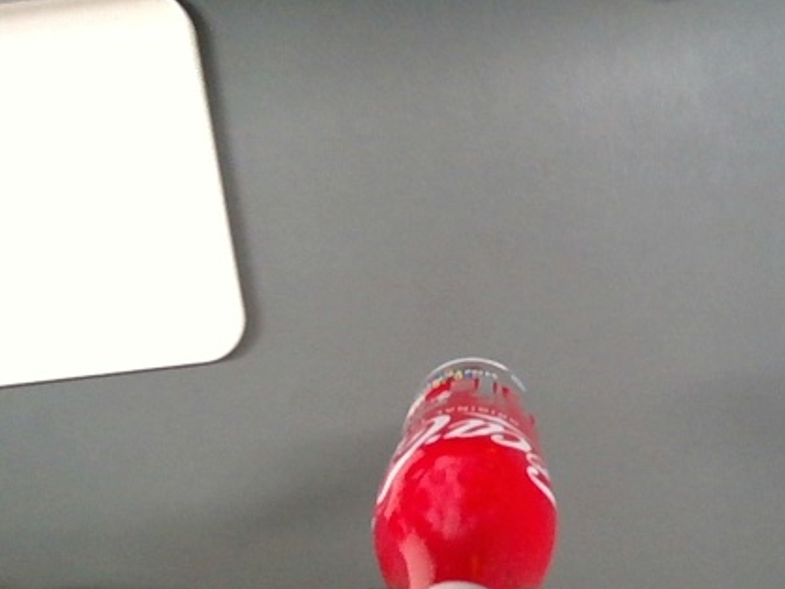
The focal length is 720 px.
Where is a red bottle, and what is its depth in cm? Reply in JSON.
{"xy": [463, 509], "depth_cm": 16.6}
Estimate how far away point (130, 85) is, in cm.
50.6
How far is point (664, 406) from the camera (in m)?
0.56
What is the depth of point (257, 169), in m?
0.52
